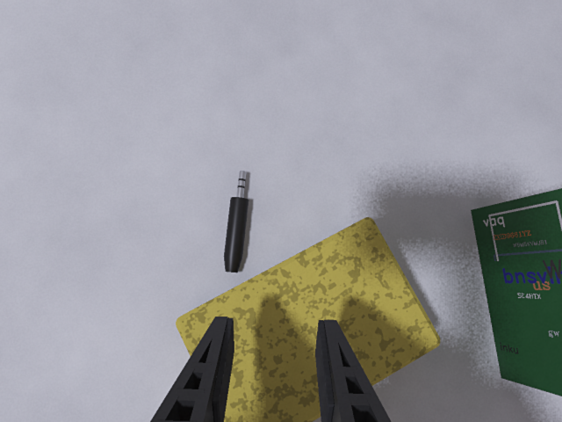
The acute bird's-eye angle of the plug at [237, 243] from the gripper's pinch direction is 86°.
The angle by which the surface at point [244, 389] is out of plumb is 90°.
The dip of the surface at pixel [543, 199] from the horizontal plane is 77°.
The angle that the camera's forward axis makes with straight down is 10°.
